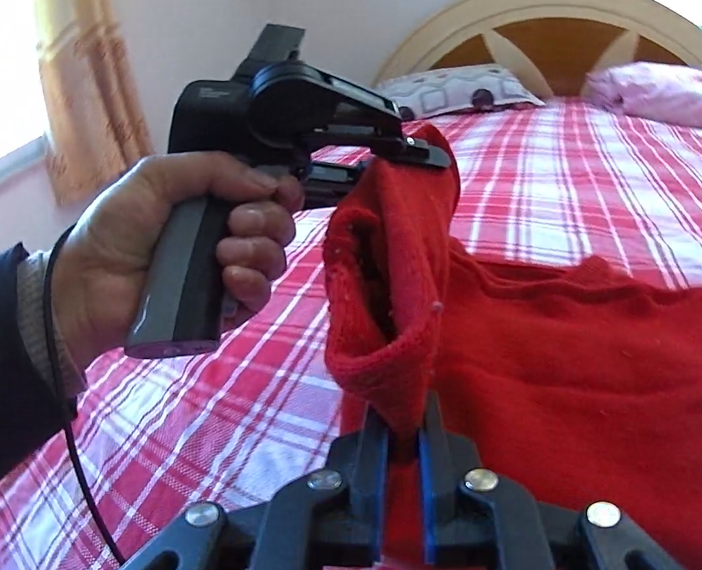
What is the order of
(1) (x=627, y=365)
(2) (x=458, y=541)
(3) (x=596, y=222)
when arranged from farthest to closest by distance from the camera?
(3) (x=596, y=222) > (1) (x=627, y=365) > (2) (x=458, y=541)

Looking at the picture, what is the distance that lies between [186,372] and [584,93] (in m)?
1.595

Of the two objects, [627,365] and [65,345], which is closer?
[65,345]

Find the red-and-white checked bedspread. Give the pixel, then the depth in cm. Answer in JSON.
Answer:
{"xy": [638, 199], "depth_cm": 39.4}

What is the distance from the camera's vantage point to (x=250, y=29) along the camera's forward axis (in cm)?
165.0

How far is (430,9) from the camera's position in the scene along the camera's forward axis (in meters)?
1.421

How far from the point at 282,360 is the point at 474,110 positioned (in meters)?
1.114

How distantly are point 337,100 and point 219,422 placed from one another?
0.227m

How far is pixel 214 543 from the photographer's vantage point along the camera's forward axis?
61mm

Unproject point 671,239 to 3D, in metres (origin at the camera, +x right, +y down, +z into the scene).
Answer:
(0.324, -0.052, 0.303)

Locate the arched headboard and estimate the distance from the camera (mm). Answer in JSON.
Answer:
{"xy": [561, 31], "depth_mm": 1159}

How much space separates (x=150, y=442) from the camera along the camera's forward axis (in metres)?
0.261

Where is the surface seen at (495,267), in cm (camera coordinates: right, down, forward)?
(12.4, -1.6, 32.5)

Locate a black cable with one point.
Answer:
(80, 475)

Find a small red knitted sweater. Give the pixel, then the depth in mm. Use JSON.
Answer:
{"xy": [606, 413], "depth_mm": 170}

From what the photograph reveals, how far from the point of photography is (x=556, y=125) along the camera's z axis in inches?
31.26

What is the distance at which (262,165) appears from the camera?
193mm

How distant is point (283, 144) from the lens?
0.191m

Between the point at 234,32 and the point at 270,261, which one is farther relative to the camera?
the point at 234,32

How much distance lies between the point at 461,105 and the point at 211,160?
45.51 inches

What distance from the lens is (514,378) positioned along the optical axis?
216 millimetres
